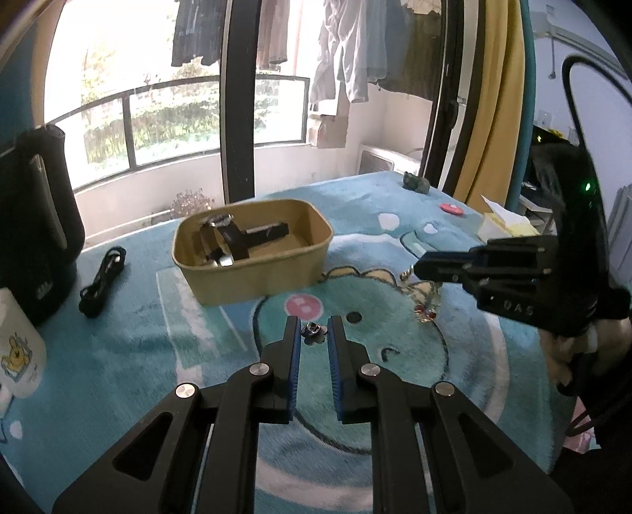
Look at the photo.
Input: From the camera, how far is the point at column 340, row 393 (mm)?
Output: 73
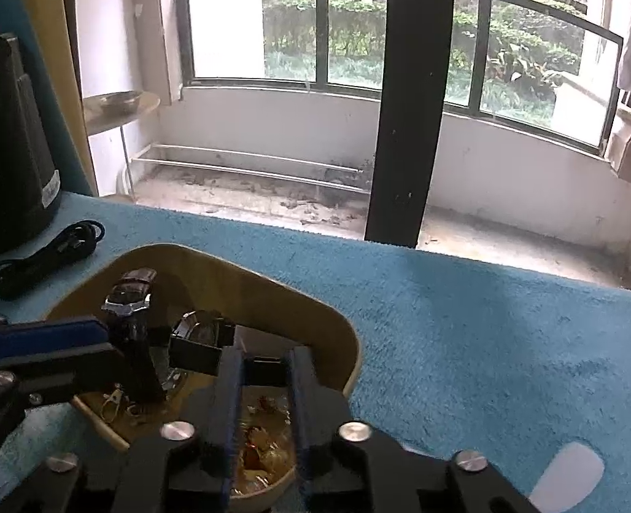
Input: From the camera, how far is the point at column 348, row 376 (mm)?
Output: 169
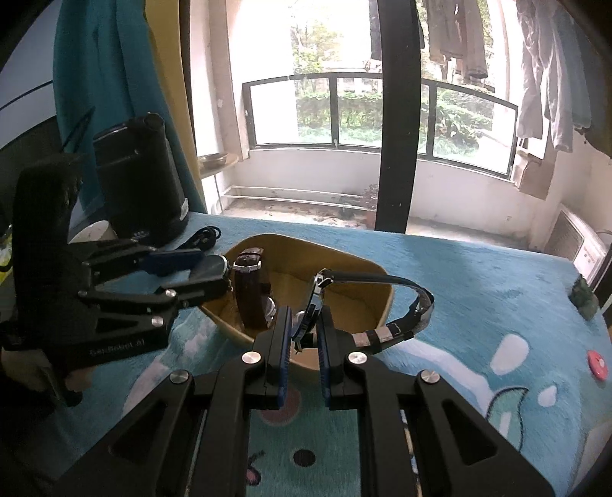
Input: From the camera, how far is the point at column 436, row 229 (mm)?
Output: 1585
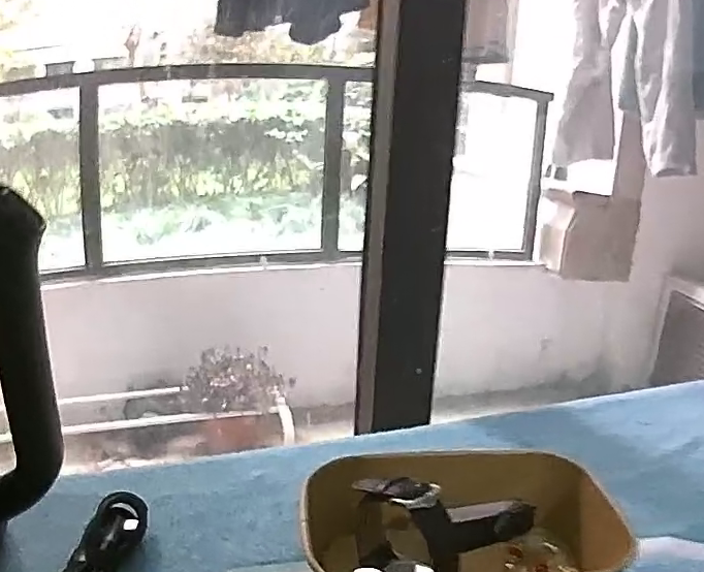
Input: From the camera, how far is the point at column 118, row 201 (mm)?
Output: 1810
